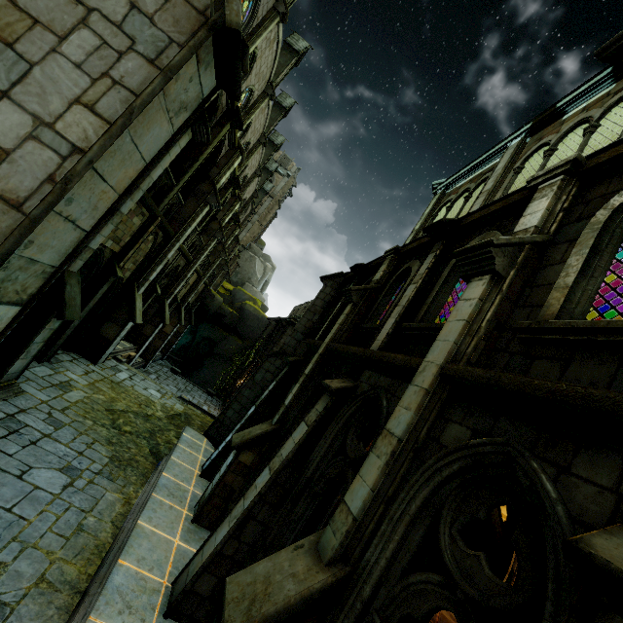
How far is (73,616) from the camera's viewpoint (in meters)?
4.55

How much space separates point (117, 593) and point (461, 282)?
7.90 m

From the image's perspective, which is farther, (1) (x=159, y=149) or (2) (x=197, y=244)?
(2) (x=197, y=244)

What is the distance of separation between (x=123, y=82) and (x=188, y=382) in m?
29.4

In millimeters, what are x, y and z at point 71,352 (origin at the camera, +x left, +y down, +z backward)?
(10219, 1762, -13266)

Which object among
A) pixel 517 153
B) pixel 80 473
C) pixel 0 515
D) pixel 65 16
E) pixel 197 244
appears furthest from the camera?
pixel 197 244

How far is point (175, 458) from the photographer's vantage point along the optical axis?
32.6 ft

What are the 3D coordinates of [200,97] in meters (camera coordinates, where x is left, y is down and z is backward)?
(1.51, -2.89, -4.21)

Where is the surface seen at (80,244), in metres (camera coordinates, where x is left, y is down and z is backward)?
(2.89, -0.83, -3.89)

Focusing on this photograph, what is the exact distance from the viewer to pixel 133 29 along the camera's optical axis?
3.45 metres

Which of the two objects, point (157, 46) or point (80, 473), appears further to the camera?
point (80, 473)

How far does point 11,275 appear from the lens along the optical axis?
3230mm

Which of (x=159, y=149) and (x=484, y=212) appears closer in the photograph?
(x=159, y=149)

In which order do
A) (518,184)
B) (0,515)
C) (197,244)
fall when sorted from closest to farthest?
(0,515)
(518,184)
(197,244)

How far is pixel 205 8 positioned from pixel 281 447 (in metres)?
6.79

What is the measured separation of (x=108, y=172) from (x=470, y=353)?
473 cm

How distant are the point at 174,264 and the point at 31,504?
1435 cm

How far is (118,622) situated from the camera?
15.0 feet

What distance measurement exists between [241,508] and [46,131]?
20.1 ft

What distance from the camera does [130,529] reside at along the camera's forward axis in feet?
21.1

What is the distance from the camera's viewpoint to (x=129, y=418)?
10.8m

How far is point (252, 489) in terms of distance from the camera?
5898 mm

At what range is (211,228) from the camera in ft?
68.4
